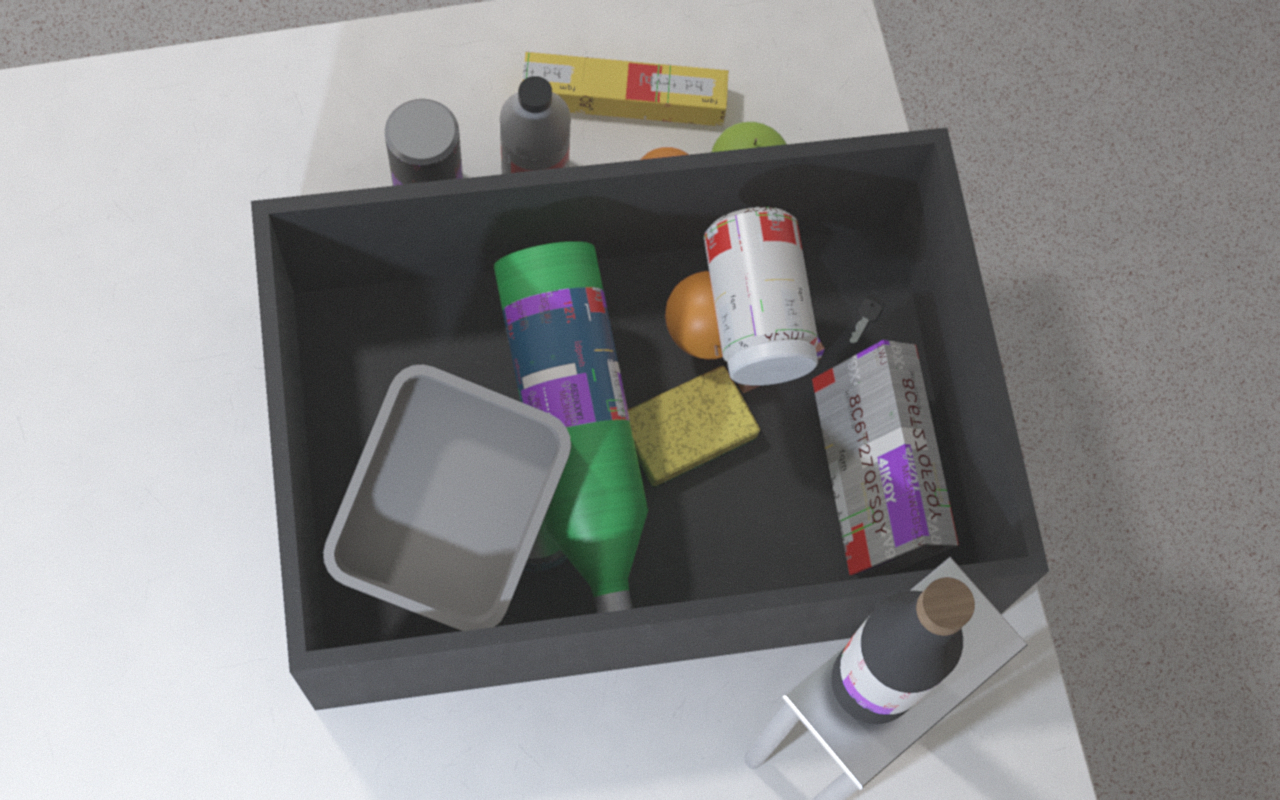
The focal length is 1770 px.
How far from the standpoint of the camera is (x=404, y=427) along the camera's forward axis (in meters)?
1.444

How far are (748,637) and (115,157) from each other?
75.0cm

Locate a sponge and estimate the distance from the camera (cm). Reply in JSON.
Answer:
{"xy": [690, 426], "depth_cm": 158.1}

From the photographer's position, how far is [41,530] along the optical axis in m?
1.544

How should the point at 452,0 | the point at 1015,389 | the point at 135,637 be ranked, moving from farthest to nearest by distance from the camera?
the point at 452,0 → the point at 1015,389 → the point at 135,637

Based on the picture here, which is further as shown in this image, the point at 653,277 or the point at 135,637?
the point at 653,277

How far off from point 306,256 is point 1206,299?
1.349 metres

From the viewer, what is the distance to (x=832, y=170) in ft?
5.096

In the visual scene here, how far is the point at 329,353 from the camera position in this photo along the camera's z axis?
5.287ft

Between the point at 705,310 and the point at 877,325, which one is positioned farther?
the point at 877,325

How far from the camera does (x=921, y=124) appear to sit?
2460 mm

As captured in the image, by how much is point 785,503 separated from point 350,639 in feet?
1.319

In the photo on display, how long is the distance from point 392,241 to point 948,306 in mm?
492

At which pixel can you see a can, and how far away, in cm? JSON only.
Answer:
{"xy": [423, 143], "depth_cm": 155.7}

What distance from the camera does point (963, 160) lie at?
8.021ft

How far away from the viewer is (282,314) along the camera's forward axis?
4.894 feet

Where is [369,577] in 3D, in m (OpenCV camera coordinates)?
(-0.220, 0.144, 1.437)

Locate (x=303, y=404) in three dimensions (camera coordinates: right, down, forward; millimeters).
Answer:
(-303, 4, 1592)

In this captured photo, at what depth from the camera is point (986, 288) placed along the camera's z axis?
7.811 feet
